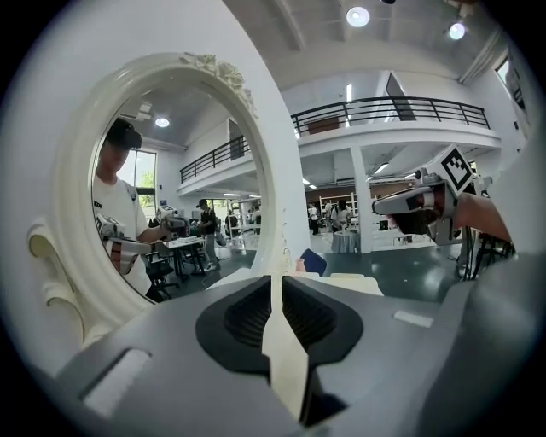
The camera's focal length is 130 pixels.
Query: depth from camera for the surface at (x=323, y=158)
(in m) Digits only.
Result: 2.939
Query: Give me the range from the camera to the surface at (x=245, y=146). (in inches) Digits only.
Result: 133.9
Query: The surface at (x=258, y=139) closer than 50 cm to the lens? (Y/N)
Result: Y
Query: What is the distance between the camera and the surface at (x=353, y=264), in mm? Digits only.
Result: 2107
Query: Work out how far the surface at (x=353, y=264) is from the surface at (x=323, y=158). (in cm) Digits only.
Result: 250.6
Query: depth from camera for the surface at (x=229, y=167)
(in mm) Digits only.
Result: 3440
